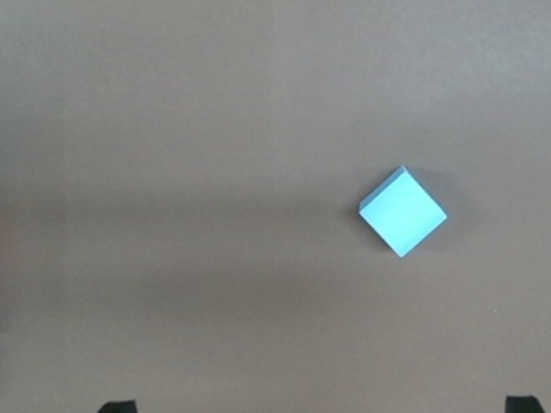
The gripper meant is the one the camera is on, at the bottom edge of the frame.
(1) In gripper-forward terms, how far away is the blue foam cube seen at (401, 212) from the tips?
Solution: Around 42.8 centimeters
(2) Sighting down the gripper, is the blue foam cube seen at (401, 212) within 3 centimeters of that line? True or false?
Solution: False
